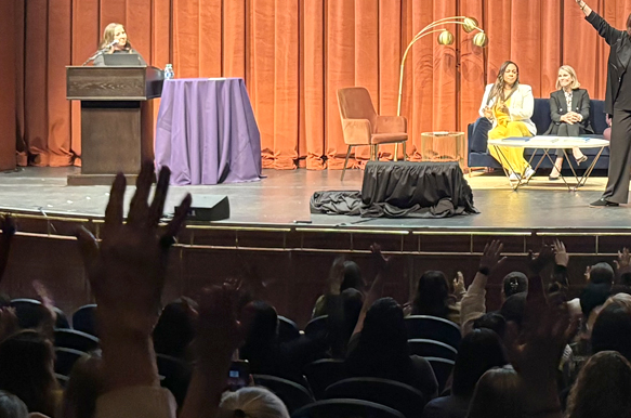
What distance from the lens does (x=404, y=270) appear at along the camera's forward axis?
6.86 m

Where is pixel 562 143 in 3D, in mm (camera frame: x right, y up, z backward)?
(1715, 456, -8380)

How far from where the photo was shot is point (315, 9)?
11005mm

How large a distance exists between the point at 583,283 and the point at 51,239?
3.18 metres

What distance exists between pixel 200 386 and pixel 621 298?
1.80m

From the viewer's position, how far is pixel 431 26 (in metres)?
10.9

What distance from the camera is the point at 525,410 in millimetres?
2139

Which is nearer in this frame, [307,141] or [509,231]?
[509,231]

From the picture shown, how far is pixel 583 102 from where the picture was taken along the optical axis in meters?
9.88

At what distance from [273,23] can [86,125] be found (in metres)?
2.70

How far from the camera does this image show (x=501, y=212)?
7.60 m

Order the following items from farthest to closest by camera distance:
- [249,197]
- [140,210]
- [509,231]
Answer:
[249,197], [509,231], [140,210]

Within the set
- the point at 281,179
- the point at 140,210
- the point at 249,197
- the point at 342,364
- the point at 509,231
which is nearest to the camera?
the point at 140,210

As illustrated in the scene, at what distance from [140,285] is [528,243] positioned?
5307 millimetres

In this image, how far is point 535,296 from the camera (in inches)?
95.0

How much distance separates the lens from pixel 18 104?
36.6 ft

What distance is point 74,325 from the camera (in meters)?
4.33

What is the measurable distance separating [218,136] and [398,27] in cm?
237

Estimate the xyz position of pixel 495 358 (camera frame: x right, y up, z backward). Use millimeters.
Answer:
(431, -359, -2911)

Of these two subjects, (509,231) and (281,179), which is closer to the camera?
(509,231)

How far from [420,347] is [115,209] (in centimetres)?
226

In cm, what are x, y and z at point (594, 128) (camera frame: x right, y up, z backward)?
(233, 67, -1008)

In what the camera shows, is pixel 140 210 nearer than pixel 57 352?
Yes
